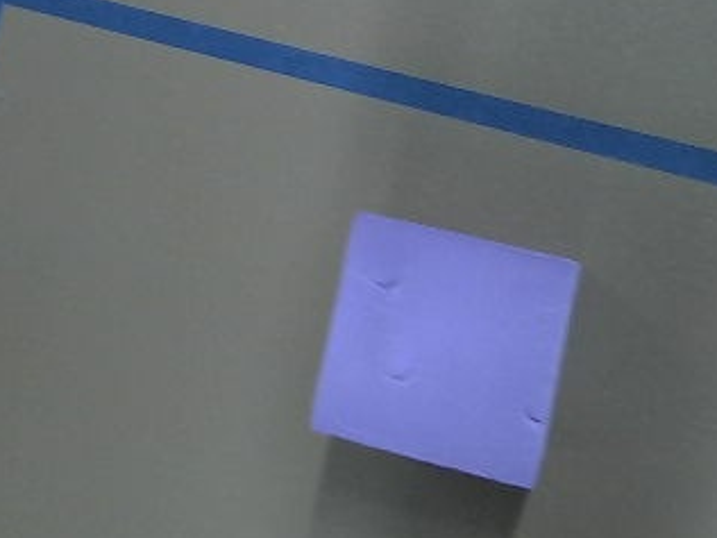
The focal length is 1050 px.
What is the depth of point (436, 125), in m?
0.353
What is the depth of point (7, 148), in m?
0.391
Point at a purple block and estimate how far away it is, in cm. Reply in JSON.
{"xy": [448, 325], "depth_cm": 28.1}
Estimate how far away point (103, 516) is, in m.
0.368
